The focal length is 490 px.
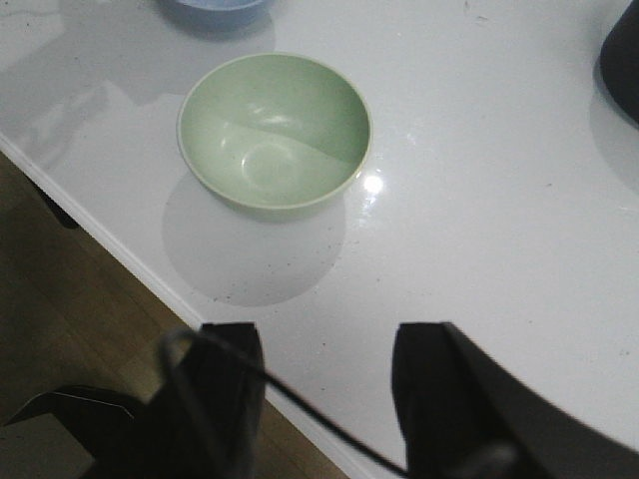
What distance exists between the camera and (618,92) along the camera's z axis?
444mm

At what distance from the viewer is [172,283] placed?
0.347 m

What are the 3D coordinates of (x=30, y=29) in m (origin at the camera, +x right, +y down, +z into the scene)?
(-0.253, -0.176, 0.439)

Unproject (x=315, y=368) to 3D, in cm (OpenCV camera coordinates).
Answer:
(-0.1, 9.4, 32.8)

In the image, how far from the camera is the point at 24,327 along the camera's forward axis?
107.8 cm

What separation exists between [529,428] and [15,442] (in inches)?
32.17

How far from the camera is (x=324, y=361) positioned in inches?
13.00

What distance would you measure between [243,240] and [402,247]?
12.0 centimetres

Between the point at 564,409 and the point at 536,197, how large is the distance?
0.162 m

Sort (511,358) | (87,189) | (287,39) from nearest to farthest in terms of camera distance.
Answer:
(511,358)
(87,189)
(287,39)

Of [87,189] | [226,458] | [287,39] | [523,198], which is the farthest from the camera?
[287,39]

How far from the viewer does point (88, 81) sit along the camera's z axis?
1.374 ft

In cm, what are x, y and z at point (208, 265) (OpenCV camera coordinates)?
(-7.8, 2.7, 35.4)

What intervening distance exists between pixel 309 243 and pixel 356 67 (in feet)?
0.603

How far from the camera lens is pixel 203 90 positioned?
0.348m

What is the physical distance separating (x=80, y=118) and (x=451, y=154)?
0.306 meters

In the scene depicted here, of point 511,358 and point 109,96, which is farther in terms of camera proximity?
point 109,96

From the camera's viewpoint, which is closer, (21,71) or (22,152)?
(22,152)

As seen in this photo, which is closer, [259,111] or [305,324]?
[305,324]

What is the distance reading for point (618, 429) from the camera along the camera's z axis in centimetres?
32.4

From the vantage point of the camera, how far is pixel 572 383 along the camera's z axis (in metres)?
0.335

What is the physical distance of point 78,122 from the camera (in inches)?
15.74

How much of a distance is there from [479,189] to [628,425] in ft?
0.630
